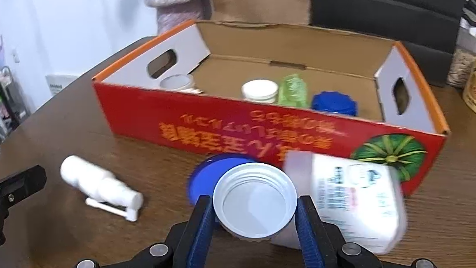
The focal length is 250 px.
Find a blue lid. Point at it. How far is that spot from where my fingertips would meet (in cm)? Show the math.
Where the fingertips would meet: pixel (257, 204), depth ~ 12.9 cm
Blue lid: pixel (203, 175), depth ~ 19.5 cm
Forward = object depth - fingertip depth = 19.5 - 12.9 = 6.6 cm
Right of the fingertips ~ -4.2 cm
Down from the fingertips ~ -0.5 cm
Straight-line distance = sqrt(forward**2 + right**2 + down**2) = sqrt(6.6**2 + (-4.2)**2 + (-0.5)**2) = 7.8 cm
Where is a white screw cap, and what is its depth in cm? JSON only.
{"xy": [255, 200], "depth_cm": 11.8}
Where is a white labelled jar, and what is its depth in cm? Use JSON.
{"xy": [354, 198], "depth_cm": 14.2}
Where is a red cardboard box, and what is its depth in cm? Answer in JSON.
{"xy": [259, 132], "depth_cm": 19.1}
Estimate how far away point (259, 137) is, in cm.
19.4
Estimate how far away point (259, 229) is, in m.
0.111
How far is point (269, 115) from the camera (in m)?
0.177
